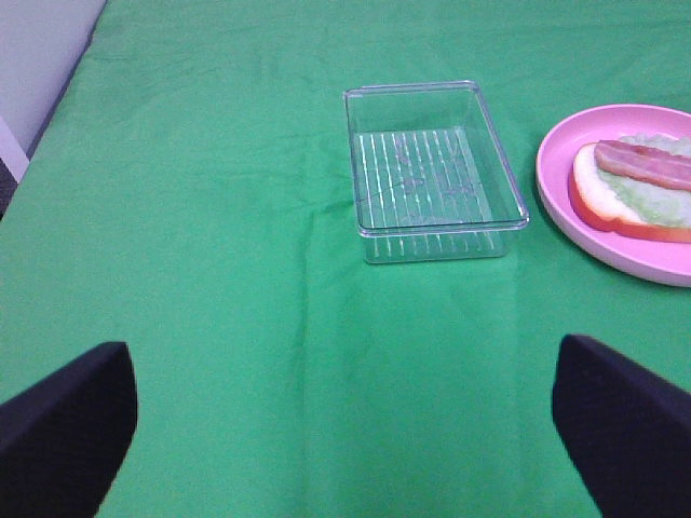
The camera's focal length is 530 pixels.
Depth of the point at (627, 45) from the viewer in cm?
About 66.3 centimetres.

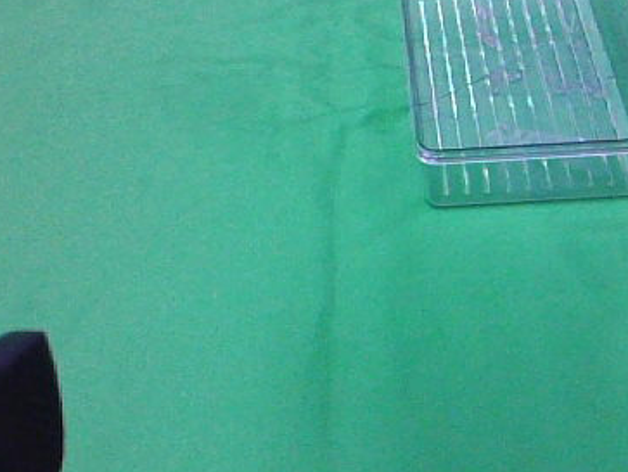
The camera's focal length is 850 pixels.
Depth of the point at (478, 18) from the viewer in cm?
About 52.8 centimetres.

